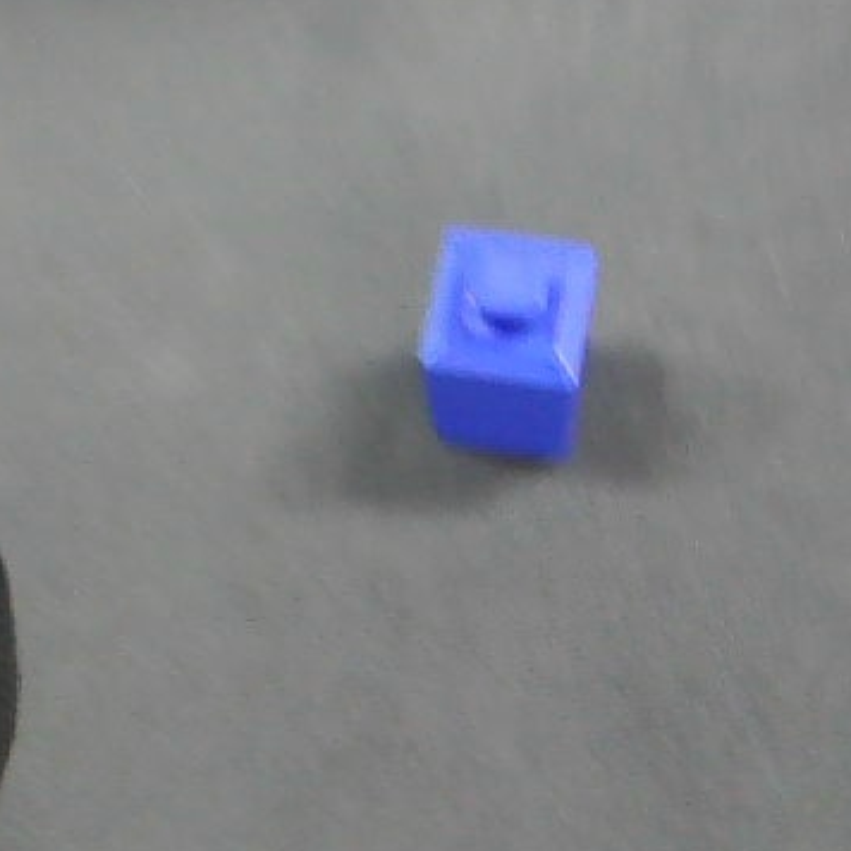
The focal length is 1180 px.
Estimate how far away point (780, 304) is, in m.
0.414
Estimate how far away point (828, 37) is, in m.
0.458
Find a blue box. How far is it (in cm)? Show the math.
Pixel: (515, 295)
Endpoints: (424, 333), (587, 353)
Apparent size = √((587 − 424)² + (353 − 333)²) = 164 px
Physical size ≈ 4.7 cm
Depth = focal length × physical size / apparent size = 1180 × 4.7 / 164 = 33.8 cm
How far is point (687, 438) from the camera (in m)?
0.397
